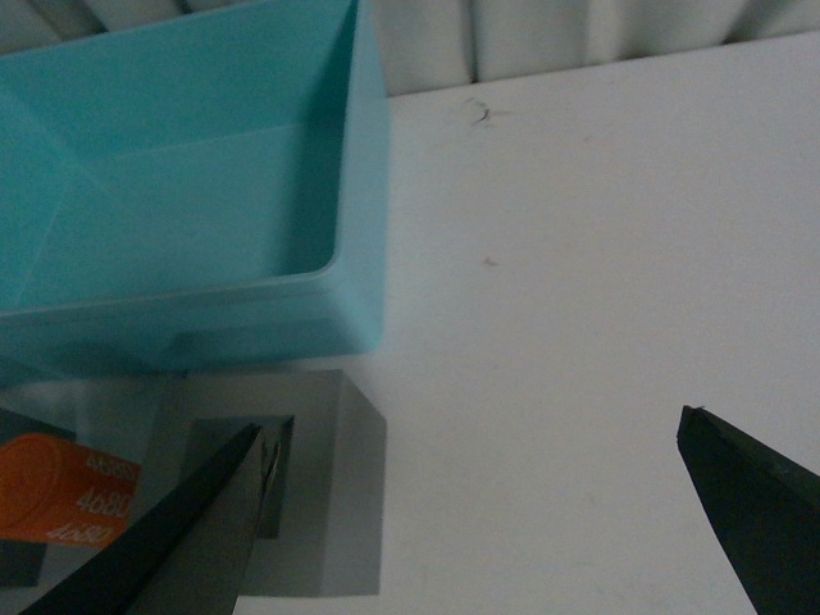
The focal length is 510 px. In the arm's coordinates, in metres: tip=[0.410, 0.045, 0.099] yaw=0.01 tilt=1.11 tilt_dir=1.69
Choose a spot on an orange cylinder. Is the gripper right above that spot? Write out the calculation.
Orange cylinder: pixel (50, 492)
Going straight down, the gripper lands at: (500, 556)
Error right in the picture ≈ -0.192 m
Error up in the picture ≈ 0.017 m
Picture right, in the arm's axes = (cos(yaw), sin(yaw)) = (cos(0.01), sin(0.01)) = (1.000, 0.010)
Picture up, in the arm's axes = (-sin(yaw), cos(yaw)) = (-0.010, 1.000)
Move = error right × picture right + error up × picture up = -0.192 × (1.000, 0.010) + 0.017 × (-0.010, 1.000) = (-0.192, 0.015) m
Target = tip + move = (0.410, 0.045) + (-0.192, 0.015) = (0.218, 0.060) m
Length of the move = √((-0.192)² + 0.015²) = 0.193 m
Lined up (within 0.02 m)? 0.193 ≥ 0.02, so no
